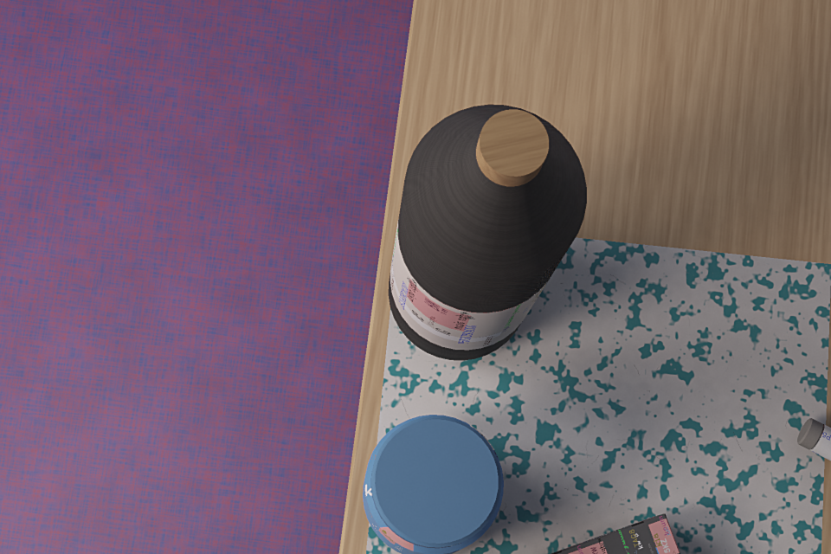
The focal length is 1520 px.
Length of the straight line joining the bottle at (482, 228) and the jar at (432, 486)? A rough figure will do. Don't use digits.

Nineteen centimetres.

Which is farther away in this picture, the jar at (432, 486) or the bottle at (482, 228)?

The jar.

How far away from the viewer does pixel (27, 16) sit? A rough figure will do. Don't use digits.

One hundred sixty-three centimetres.

Range to pixel (459, 272)? A rough figure will do. Don't use digits.

Seventy-two centimetres.

Determine whether pixel (389, 447) is positioned at a distance of less than 200 centimetres from the camera.

Yes.

distance from pixel (459, 272) to pixel (46, 427)? A rough figure will do. Don't use digits.

Ninety-two centimetres.

What's the distance to pixel (434, 237) from the camera position? A rough figure will do. Don't use digits.

Seventy-one centimetres.

